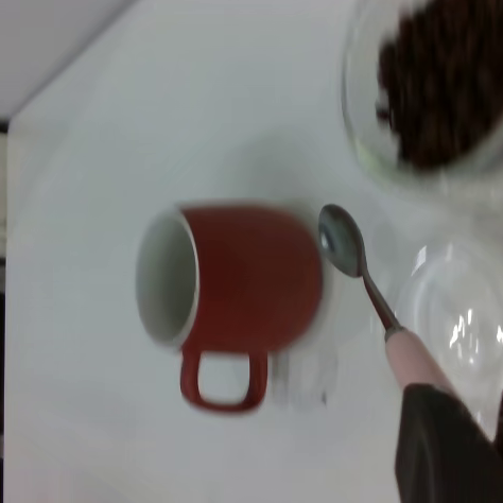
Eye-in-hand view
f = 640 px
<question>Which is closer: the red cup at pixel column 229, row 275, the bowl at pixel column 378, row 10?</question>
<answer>The bowl.</answer>
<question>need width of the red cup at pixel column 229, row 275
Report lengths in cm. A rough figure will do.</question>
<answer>11 cm.</answer>
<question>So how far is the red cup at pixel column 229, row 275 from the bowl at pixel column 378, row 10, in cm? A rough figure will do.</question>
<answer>15 cm.</answer>
